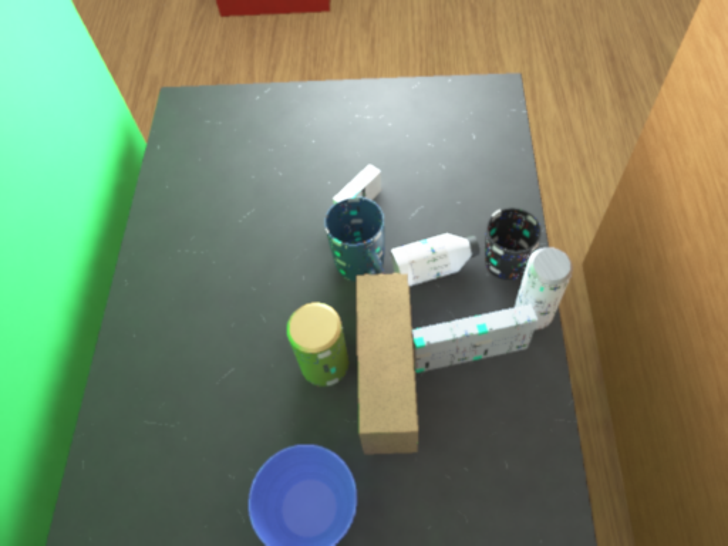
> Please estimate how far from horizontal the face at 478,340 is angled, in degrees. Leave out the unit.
89
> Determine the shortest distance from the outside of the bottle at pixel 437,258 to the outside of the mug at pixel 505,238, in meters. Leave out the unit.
0.007
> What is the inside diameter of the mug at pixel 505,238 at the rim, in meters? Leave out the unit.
0.071
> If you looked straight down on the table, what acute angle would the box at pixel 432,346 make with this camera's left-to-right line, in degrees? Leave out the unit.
12
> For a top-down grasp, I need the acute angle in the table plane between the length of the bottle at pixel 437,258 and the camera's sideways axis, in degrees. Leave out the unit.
17
